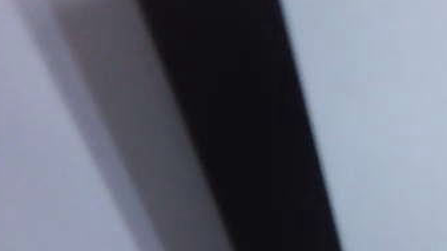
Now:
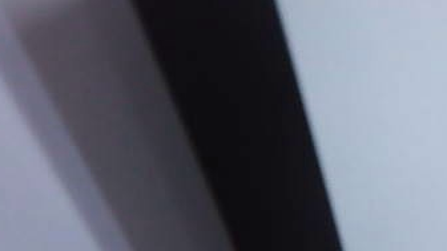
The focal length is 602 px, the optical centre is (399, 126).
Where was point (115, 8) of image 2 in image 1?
moved
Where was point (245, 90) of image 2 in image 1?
moved
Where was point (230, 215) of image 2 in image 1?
on the gripper
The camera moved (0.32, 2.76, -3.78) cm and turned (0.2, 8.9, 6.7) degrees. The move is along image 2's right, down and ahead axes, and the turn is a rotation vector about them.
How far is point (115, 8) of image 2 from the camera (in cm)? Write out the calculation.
Same point in image 1: it moved, so can't triangulate
Estimated depth ≈ 6.7 cm
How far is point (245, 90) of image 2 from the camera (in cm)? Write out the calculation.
Same point in image 1: it moved, so can't triangulate
Estimated depth ≈ 6.6 cm
